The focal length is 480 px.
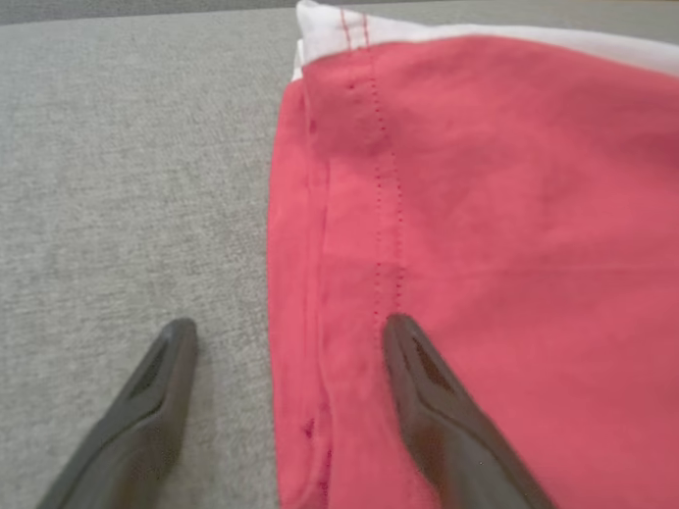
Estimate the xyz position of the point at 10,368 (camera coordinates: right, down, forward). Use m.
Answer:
(-0.065, 0.022, 0.086)

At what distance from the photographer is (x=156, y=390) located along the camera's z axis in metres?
0.078

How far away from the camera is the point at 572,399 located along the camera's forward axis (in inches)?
3.70

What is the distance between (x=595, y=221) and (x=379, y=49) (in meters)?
0.065

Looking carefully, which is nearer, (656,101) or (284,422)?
(284,422)

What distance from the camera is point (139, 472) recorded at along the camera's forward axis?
0.226 ft

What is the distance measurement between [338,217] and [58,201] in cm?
7.1

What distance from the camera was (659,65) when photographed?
0.401ft

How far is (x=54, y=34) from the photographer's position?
0.577ft

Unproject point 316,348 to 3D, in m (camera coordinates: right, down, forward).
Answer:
(-0.005, 0.019, 0.097)

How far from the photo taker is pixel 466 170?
0.117 meters

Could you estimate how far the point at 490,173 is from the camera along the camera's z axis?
0.378ft

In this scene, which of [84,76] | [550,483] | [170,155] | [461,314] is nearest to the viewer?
[550,483]

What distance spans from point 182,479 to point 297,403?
25 mm

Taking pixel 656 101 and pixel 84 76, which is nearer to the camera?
pixel 656 101

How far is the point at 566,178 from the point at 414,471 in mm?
74

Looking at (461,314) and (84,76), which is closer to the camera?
(461,314)

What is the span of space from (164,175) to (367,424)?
0.084m

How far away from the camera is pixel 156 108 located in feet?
0.482

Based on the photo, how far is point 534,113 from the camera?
11.8cm

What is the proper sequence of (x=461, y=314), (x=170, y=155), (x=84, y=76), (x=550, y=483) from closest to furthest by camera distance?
(x=550, y=483) < (x=461, y=314) < (x=170, y=155) < (x=84, y=76)

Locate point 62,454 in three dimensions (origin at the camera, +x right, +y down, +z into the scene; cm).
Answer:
(-4.9, 3.6, 7.8)
